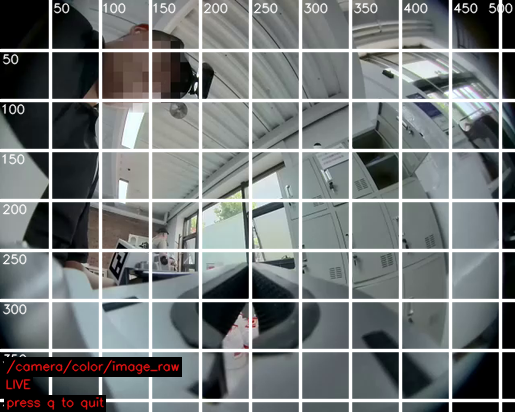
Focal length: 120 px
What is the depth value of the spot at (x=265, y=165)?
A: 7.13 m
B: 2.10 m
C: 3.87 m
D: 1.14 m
B
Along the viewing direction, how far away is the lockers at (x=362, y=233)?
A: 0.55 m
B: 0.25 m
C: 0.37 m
A
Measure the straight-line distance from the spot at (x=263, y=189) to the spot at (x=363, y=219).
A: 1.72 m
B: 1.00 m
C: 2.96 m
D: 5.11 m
A
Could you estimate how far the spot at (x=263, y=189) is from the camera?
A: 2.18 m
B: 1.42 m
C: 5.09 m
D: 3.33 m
A
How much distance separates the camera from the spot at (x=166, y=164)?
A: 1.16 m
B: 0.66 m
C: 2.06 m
C
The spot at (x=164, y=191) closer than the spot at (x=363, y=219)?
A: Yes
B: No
B
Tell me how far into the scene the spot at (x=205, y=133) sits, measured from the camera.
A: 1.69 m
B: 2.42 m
A
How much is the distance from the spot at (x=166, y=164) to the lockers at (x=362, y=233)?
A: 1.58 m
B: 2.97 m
B
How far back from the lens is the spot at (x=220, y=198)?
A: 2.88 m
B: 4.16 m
A
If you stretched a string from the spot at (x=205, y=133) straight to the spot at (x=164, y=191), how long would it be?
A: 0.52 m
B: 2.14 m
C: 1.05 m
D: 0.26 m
B
